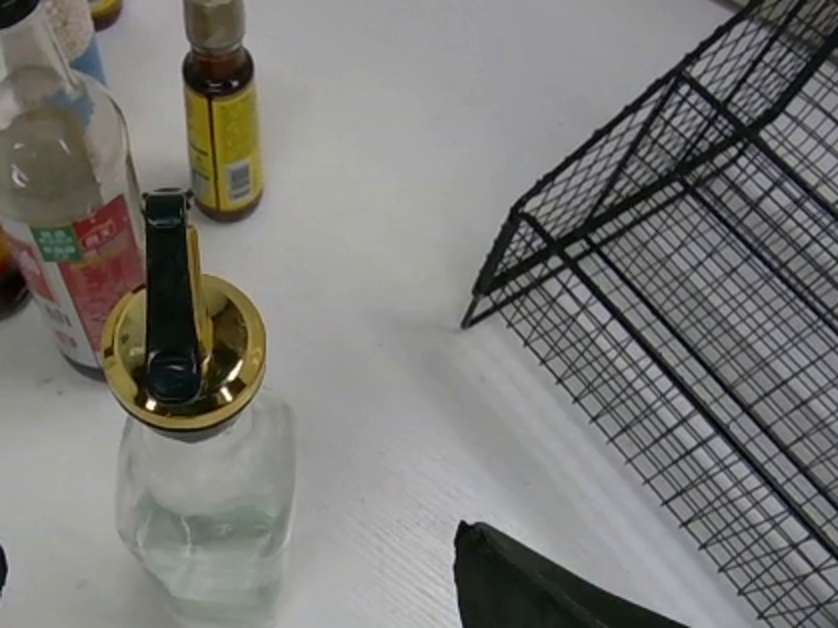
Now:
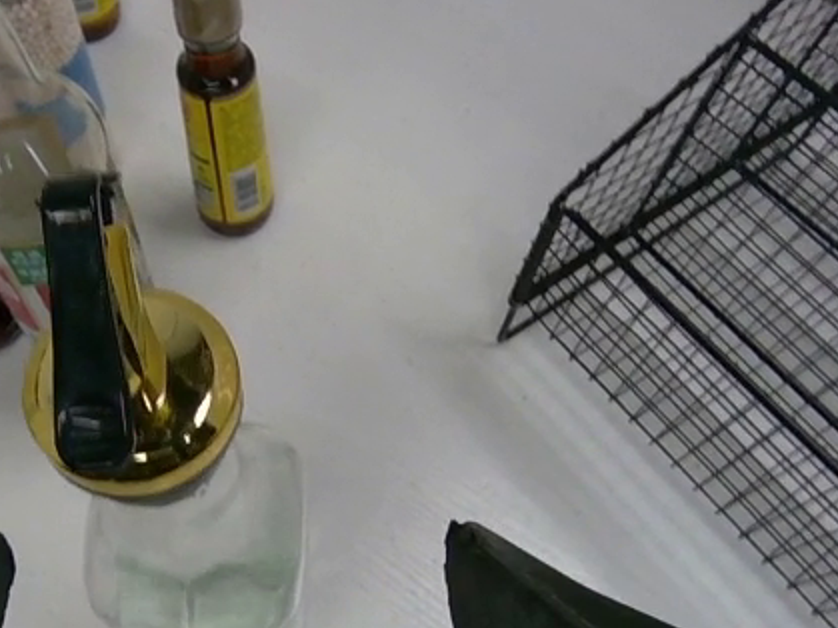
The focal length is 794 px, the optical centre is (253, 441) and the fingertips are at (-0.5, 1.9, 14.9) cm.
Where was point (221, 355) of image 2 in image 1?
[253, 327]
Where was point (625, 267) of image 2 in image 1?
[572, 267]
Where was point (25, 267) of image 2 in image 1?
[50, 245]
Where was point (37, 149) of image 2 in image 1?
[65, 140]
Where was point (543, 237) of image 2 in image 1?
[503, 236]
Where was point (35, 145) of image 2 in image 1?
[64, 137]
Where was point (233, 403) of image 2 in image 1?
[259, 365]
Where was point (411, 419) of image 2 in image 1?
[381, 393]
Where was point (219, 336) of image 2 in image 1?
[252, 313]
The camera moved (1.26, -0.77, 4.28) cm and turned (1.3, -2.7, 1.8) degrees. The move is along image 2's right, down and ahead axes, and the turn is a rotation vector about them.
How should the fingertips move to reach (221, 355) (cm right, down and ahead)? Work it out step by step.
Match in image 1: (253, 327)
Lens distortion: small
Corrected for the turn = (253, 327) rotated by (-1.3, 2.7, -1.8) degrees = (287, 345)
Disparity in x = 287 - 221 = 66 px
Pixels from centre = 287 - 253 = 34 px
Depth = (focal length * move right - pixels from centre * move ahead) / disparity = (794 * 1.26 - 34 * 4.28) / 66 = (1000.44 - 145.52) / 66 = 854.92 / 66 = 13.0 cm
Right of the camera = (x - centre x) * depth / focal length = (221 - 253) * 13.0 / 794 = -0.5 cm
Down from the camera = (y - centre y) * depth / focal length = (355 - 441) * 13.0 / 794 = -1.4 cm
From the fingertips = (right, down, depth) - fingertips = (-0.5, -1.4, 13.0) - (-0.5, 1.9, 14.9) = (0.0, -3.3, -1.9) cm
Between the fingers? no
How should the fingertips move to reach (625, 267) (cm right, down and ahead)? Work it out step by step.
Match in image 1: (572, 267)
Lens distortion: small
Corrected for the turn = (572, 267) rotated by (-1.3, 2.7, -1.8) degrees = (609, 272)
Disparity in x = 609 - 625 = -16 px
Pixels from centre = 609 - 253 = 356 px
Depth = (focal length * move right - pixels from centre * move ahead) / disparity = (794 * 1.26 - 356 * 4.28) / (-16) = (1000.44 - 1523.68) / (-16) = -523.24 / (-16) = 32.7 cm
Right of the camera = (x - centre x) * depth / focal length = (625 - 253) * 32.7 / 794 = 15.3 cm
Down from the camera = (y - centre y) * depth / focal length = (267 - 441) * 32.7 / 794 = -7.2 cm
From the fingertips = (right, down, depth) - fingertips = (15.3, -7.2, 32.7) - (-0.5, 1.9, 14.9) = (15.8, -9.1, 17.8) cm
Between the fingers? no
